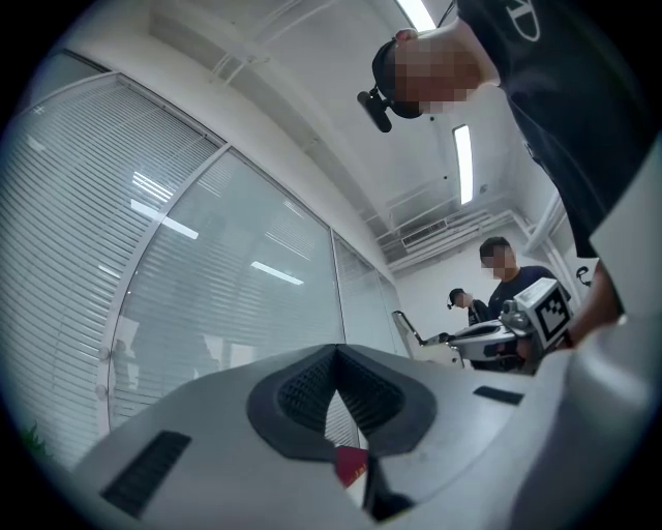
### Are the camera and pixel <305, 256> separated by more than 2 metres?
nope

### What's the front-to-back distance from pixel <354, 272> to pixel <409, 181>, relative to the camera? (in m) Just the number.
0.72

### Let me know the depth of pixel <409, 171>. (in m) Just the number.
2.22

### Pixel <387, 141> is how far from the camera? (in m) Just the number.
1.84

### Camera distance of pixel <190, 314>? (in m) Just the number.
0.40

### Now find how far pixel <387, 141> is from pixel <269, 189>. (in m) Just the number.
1.92

